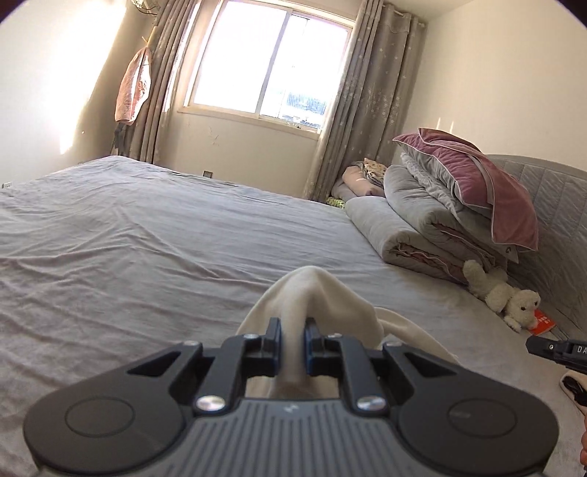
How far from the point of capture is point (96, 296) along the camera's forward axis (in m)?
0.331

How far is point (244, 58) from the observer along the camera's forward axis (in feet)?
6.906

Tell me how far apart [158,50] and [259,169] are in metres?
1.559

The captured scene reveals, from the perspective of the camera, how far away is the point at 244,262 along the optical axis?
585mm

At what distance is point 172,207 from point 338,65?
2.400 metres

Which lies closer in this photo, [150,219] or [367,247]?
[150,219]

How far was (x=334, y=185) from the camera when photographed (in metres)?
2.443

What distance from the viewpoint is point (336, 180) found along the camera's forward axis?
2434 mm

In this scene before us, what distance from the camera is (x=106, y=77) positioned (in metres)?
1.536

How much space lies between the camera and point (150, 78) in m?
1.797

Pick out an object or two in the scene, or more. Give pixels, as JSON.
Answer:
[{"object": "cream garment", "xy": [312, 289]}]

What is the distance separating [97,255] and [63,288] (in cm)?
12.6

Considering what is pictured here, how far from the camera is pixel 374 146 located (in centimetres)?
240.0

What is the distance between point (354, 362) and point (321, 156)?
8.017 feet

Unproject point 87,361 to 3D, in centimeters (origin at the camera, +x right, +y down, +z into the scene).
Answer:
(-22.6, 11.4, 22.6)

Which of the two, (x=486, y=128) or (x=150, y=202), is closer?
(x=150, y=202)

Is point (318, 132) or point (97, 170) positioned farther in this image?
point (318, 132)

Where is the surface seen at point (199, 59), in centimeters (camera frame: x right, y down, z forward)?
(-87.8, -189.1, 199.4)
